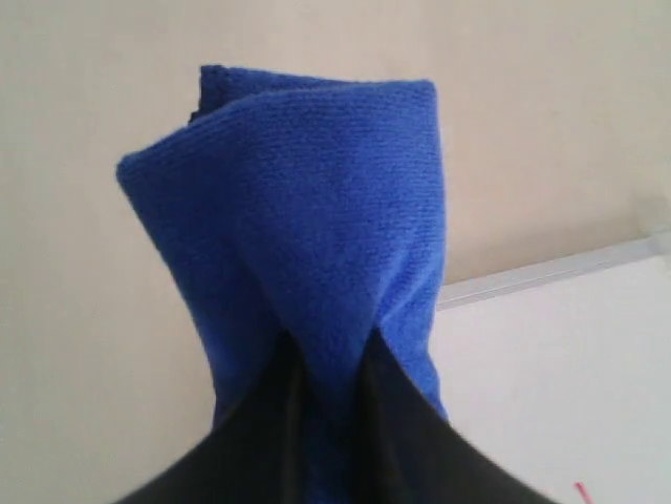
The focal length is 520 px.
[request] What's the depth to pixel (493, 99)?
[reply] That's 33.7 cm.
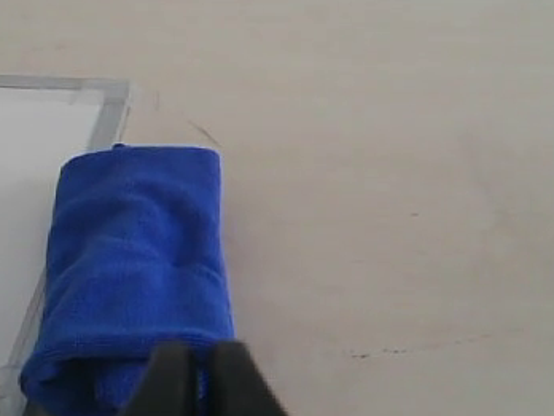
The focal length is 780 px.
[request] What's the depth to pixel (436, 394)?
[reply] That's 33.4 cm.
